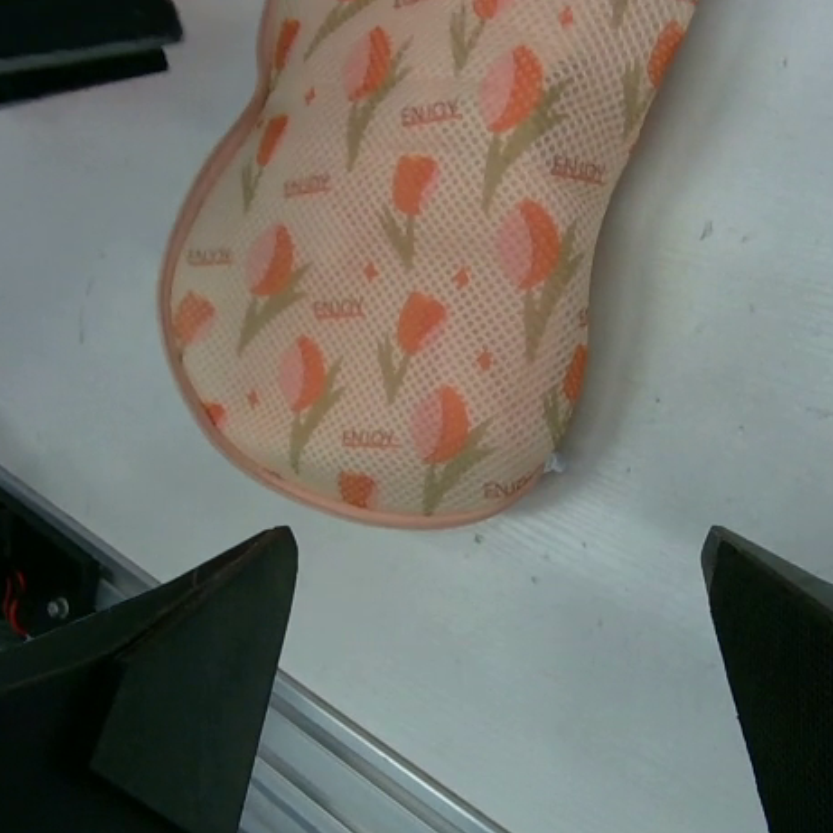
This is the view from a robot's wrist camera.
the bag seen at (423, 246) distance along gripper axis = 5.2 inches.
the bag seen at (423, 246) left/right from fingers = Left 1.0 inches.
